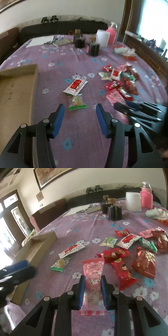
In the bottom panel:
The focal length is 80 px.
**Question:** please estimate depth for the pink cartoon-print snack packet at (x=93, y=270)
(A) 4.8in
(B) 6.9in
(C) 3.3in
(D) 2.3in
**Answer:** A

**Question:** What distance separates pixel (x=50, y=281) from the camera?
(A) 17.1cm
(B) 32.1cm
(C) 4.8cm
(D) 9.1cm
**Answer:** A

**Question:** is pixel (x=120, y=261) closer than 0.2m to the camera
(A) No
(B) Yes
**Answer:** B

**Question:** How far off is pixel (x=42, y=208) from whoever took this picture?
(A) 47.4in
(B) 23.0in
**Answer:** A

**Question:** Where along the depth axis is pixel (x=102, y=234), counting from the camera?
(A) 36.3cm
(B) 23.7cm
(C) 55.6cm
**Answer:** B

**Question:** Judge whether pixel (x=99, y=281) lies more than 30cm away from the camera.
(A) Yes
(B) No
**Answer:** B

